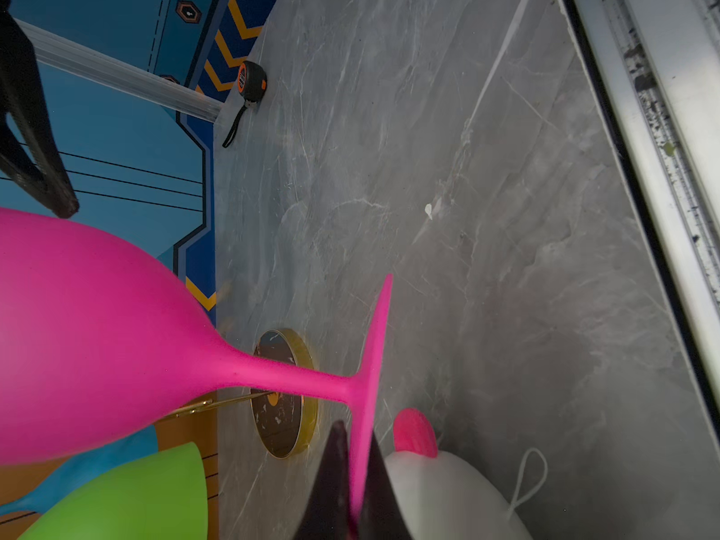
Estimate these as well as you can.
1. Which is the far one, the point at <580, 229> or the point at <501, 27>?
The point at <501, 27>
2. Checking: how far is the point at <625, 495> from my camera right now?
Around 16.3cm
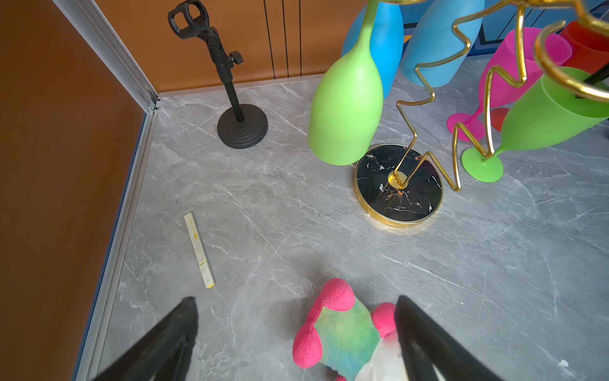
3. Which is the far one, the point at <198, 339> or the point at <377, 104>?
The point at <198, 339>
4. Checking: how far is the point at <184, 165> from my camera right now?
Around 44.9cm
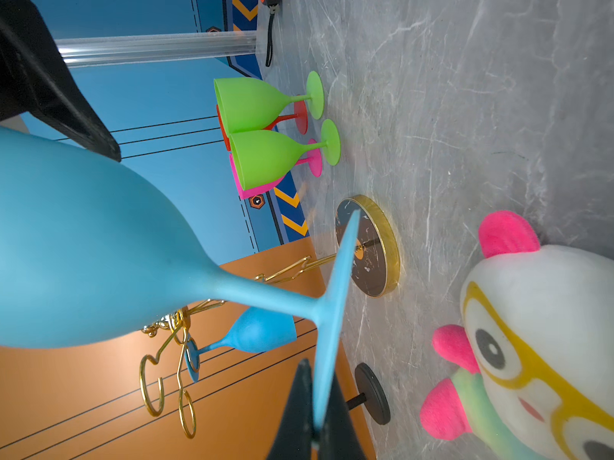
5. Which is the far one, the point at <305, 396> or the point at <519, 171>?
The point at <519, 171>
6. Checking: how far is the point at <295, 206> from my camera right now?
Around 77.2cm
